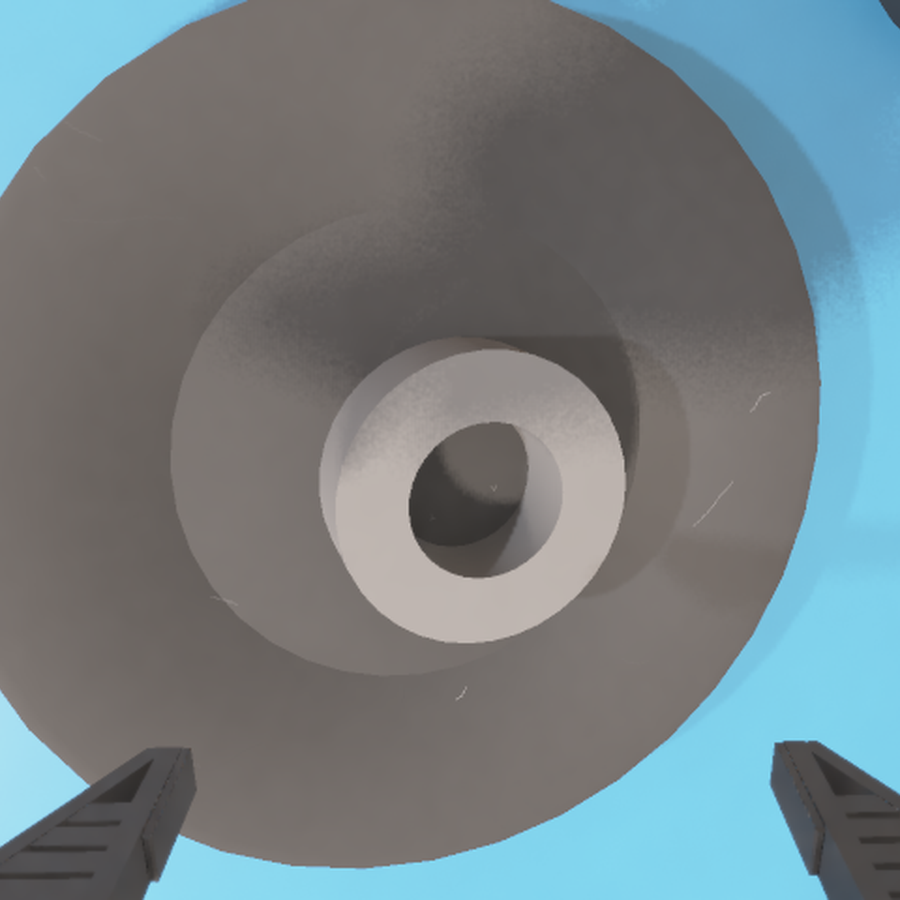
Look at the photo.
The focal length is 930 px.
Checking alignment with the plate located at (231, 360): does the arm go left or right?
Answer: left
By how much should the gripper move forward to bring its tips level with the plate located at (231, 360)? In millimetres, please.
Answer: approximately 76 millimetres
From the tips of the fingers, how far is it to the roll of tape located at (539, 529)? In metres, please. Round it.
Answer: approximately 0.08 metres
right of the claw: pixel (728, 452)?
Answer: yes
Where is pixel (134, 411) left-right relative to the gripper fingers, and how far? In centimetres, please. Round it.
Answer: left 6 centimetres
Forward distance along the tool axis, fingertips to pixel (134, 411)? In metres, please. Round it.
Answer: approximately 0.07 metres
